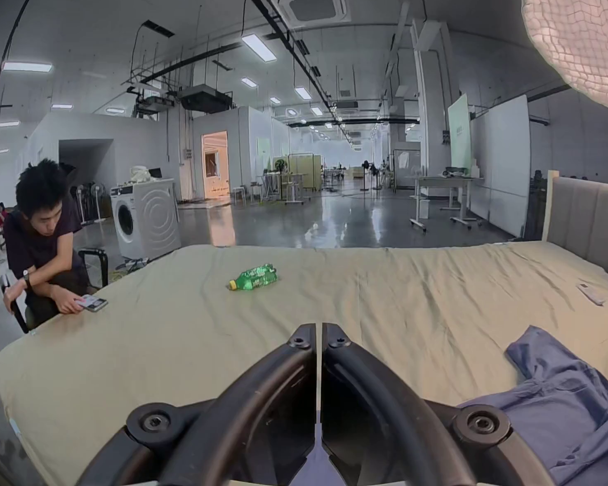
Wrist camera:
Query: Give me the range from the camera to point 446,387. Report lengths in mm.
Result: About 306 mm
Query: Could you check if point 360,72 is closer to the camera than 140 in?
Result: No
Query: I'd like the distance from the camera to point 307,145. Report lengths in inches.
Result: About 283.1 in
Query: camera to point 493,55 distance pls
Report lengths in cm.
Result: About 380.0 cm
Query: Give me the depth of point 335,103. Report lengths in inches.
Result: About 266.8 in
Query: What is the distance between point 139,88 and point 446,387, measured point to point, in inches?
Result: About 312.1 in
